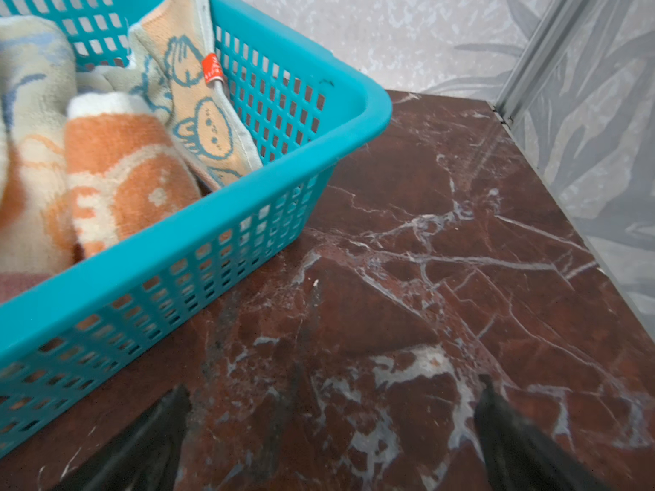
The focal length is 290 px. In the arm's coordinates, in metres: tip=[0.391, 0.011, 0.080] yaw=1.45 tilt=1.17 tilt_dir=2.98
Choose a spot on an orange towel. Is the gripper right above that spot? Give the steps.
Orange towel: pixel (131, 183)
Going straight down, the gripper lands at: (309, 436)
Gap right in the picture ~ -0.070 m
Gap up in the picture ~ 0.057 m
Picture right, in the arm's axes = (cos(yaw), sin(yaw)) = (cos(1.45), sin(1.45)) = (0.121, 0.993)
Picture up, in the arm's axes = (-sin(yaw), cos(yaw)) = (-0.993, 0.121)
Move = gap right * picture right + gap up * picture up = -0.070 * (0.121, 0.993) + 0.057 * (-0.993, 0.121) = (-0.065, -0.063) m
Target = tip + move = (0.391, 0.011) + (-0.065, -0.063) = (0.326, -0.052) m
Distance to move = sqrt((-0.065)**2 + (-0.063)**2) = 0.091 m
Lined up (within 0.02 m)? 0.091 >= 0.02, so no
